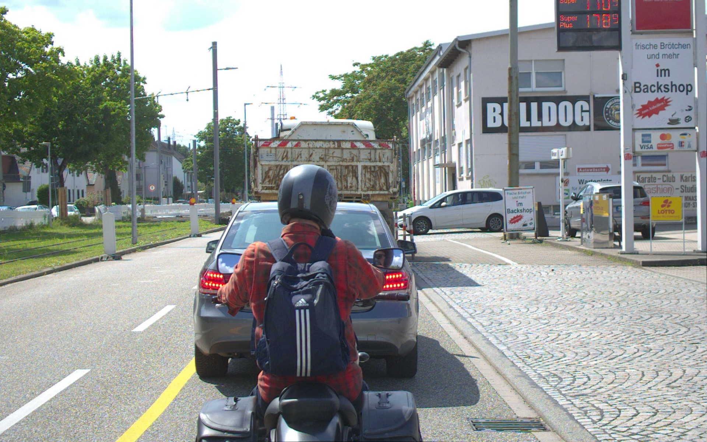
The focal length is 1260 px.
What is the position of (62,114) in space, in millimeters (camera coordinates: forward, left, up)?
(71187, 16263, 5723)

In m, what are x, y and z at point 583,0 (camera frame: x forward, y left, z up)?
(25.46, -4.68, 4.33)

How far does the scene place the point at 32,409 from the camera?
9111mm

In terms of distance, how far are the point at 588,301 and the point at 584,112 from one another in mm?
33769

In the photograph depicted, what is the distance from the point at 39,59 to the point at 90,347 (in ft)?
168

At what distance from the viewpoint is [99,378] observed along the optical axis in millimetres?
10591

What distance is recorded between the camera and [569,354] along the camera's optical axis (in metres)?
11.6

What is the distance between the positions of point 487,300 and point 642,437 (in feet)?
32.2

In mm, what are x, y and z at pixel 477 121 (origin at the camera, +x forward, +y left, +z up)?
(51997, -5222, 3880)

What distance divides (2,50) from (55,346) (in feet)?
149

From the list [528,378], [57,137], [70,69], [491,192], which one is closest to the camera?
[528,378]

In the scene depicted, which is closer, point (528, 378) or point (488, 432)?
point (488, 432)

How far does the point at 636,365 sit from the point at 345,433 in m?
6.70

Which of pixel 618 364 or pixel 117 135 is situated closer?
pixel 618 364

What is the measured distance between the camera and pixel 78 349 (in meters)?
12.5

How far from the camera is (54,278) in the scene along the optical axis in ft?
78.7

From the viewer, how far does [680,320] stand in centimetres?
1408

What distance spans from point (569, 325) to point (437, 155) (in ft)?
192

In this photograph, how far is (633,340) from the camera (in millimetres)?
12540

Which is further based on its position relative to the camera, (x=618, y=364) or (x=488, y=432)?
(x=618, y=364)

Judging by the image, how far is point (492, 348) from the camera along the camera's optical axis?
41.1ft

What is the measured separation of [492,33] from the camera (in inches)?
1940

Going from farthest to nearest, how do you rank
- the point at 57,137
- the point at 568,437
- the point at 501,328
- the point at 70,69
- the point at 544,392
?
the point at 57,137
the point at 70,69
the point at 501,328
the point at 544,392
the point at 568,437
